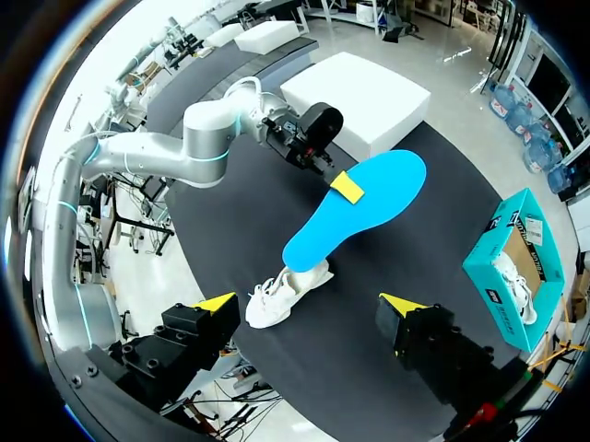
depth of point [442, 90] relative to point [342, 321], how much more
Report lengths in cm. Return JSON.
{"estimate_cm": 84.2}
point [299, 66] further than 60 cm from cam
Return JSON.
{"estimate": true}
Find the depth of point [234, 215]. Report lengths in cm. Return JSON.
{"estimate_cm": 61.0}
